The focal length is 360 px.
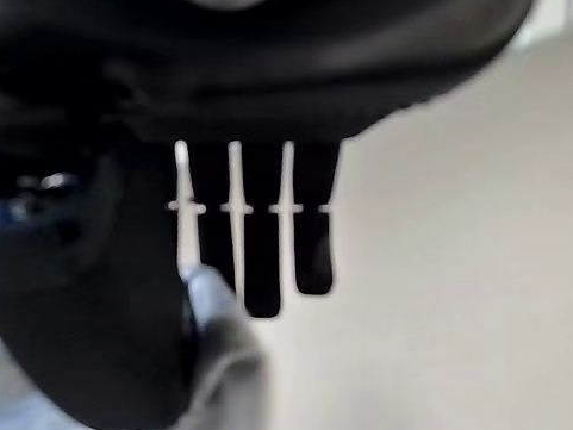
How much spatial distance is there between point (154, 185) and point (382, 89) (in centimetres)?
4.3

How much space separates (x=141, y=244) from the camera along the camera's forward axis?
0.06 meters

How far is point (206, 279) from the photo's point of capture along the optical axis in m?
0.11

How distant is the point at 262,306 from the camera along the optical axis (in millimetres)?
138

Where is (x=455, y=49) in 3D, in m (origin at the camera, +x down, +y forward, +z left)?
(-0.024, 0.057, -0.025)

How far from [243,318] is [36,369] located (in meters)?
0.06

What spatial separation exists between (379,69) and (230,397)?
0.09m

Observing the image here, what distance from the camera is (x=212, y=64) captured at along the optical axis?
0.175ft

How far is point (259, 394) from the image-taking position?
9.9cm

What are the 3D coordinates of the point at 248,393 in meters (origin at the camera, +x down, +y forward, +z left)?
(0.050, 0.098, 0.011)

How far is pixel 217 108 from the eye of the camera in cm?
6.1

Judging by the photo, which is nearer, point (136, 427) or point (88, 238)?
point (88, 238)

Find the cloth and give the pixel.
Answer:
[220, 410]

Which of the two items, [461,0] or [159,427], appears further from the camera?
[159,427]

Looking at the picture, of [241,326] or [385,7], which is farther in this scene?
[241,326]

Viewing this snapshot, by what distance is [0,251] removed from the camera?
1.96 inches

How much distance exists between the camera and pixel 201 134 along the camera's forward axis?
2.64 inches
